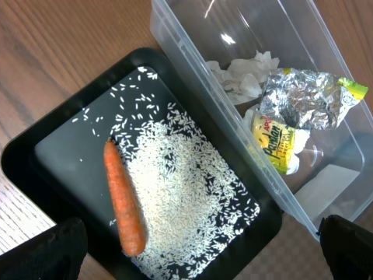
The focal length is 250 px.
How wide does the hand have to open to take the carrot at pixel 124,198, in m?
0.026 metres
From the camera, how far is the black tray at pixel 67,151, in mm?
273 millimetres
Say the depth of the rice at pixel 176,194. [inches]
12.2 inches
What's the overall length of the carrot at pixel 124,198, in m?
0.129 metres
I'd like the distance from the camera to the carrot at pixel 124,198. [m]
0.272 metres
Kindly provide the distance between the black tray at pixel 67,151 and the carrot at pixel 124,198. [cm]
7.9 centimetres
